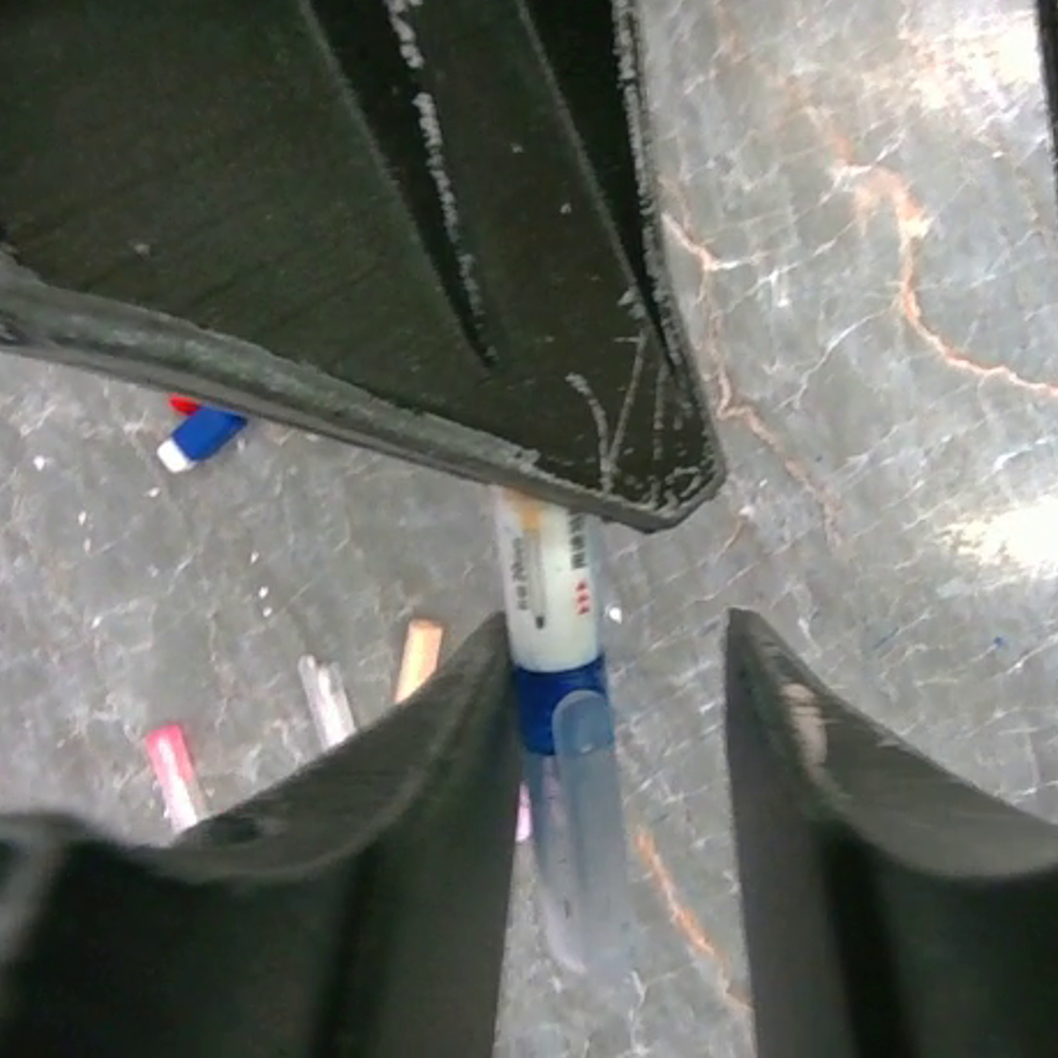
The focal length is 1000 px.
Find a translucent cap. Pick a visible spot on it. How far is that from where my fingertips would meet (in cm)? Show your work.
Where the fingertips would meet: pixel (623, 631), depth ≈ 14.9 cm
Translucent cap: pixel (578, 805), depth ≈ 11.9 cm
Ahead = object depth − fingertip depth = 11.9 − 14.9 = -3.0 cm
Right of the fingertips ≈ -0.5 cm
Down from the fingertips ≈ 1.7 cm
Straight-line distance = √(ahead² + right² + down²) = √((-3.0)² + (-0.5)² + 1.7²) = 3.5 cm
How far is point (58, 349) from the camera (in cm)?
6.8
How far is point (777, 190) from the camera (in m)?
0.32
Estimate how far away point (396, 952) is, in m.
0.07
